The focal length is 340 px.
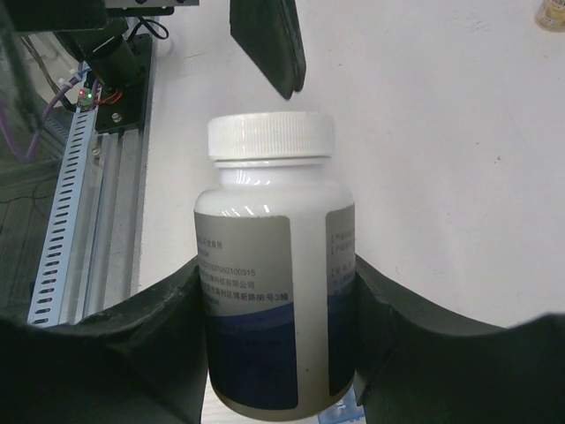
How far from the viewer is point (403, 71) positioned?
0.452m

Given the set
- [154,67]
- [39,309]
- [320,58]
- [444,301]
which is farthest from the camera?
[154,67]

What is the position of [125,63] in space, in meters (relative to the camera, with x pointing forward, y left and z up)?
(0.479, 0.222, 0.213)

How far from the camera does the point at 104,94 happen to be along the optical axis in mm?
505

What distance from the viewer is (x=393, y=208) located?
365mm

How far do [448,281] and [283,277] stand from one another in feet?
0.937

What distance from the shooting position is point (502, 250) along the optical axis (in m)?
0.329

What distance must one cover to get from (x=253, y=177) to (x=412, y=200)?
0.311m

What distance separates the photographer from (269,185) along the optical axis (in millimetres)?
90

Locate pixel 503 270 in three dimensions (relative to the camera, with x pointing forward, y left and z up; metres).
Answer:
(0.320, -0.207, -0.053)

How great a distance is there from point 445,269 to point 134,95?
464 millimetres

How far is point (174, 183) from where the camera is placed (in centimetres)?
42.1

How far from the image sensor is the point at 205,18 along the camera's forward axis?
1.859 feet

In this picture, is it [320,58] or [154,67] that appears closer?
[320,58]

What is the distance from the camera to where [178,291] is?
94 millimetres

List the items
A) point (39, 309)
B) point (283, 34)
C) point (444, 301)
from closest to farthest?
1. point (283, 34)
2. point (444, 301)
3. point (39, 309)

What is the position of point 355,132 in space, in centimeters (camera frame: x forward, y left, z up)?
(41.8, -8.7, 10.0)

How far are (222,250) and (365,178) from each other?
317mm

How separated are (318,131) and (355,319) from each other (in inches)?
2.26

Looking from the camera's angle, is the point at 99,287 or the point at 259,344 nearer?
the point at 259,344

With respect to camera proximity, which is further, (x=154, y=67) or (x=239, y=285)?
(x=154, y=67)

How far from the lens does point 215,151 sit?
94 millimetres

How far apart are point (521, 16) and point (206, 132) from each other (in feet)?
1.505
